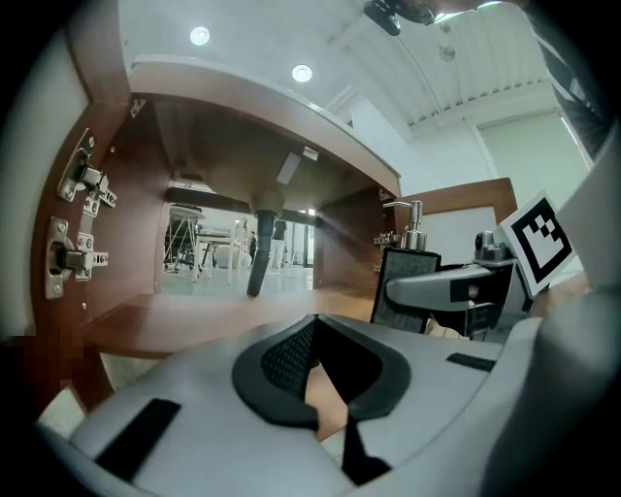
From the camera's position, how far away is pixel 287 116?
6.21 inches

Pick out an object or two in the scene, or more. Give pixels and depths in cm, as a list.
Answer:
- dark drain pipe [260,261]: 31.6 cm

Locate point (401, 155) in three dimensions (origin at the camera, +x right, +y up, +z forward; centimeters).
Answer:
(160.2, 167.5, 219.0)

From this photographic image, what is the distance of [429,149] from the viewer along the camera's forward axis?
176.5 cm

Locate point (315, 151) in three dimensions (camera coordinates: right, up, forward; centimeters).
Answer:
(0.4, 14.5, 20.0)

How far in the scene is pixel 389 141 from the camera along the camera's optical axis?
234.5cm

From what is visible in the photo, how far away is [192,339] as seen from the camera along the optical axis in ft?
0.418

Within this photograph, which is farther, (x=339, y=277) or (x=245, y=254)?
(x=245, y=254)

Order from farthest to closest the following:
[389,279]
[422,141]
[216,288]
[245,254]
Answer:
1. [245,254]
2. [422,141]
3. [216,288]
4. [389,279]

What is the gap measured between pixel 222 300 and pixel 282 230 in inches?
157.77

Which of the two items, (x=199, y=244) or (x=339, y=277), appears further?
(x=199, y=244)

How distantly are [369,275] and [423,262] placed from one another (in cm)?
30.1

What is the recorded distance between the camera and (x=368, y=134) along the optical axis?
2.757 metres

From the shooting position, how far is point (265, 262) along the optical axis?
1.056ft

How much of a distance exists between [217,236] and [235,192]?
99.3cm

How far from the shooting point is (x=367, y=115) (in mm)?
2732

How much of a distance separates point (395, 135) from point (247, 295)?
3460 millimetres

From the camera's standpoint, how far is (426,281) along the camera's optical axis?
0.342 feet
